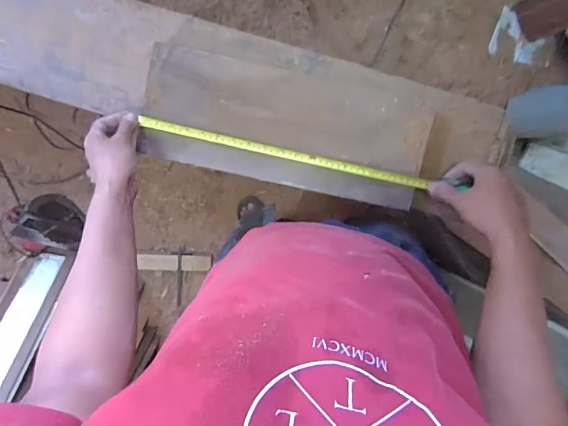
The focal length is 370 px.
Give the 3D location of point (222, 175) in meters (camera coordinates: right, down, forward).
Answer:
(-0.229, -0.138, 1.380)

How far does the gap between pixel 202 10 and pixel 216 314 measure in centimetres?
107.3

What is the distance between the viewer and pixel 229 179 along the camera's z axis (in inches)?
54.29

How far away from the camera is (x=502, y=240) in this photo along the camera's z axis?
453 mm

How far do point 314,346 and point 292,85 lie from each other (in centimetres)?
46.0

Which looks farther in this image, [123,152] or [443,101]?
[443,101]

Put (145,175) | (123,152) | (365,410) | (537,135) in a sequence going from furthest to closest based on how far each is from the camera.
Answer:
1. (145,175)
2. (537,135)
3. (123,152)
4. (365,410)

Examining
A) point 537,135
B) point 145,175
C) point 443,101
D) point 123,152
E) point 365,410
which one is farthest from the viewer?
point 145,175

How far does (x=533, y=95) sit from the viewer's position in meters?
1.188

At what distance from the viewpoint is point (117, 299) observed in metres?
0.437

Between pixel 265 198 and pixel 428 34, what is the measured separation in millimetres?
745

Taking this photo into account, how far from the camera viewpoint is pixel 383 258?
36.6 centimetres

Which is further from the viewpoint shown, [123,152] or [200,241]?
[200,241]

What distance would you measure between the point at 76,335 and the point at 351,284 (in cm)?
29.7

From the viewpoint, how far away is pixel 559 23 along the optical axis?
107.7cm

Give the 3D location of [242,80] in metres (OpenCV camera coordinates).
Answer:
(-0.067, -0.212, 0.598)

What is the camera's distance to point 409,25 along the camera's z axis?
111.2 centimetres

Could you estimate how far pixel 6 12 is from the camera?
25.02 inches

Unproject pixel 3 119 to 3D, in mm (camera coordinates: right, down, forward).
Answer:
(-1007, -336, 1340)

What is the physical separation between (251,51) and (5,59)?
0.429 metres

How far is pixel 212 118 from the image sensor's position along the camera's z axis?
1.976 feet

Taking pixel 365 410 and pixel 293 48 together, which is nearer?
pixel 365 410

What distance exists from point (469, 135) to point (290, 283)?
19.11 inches
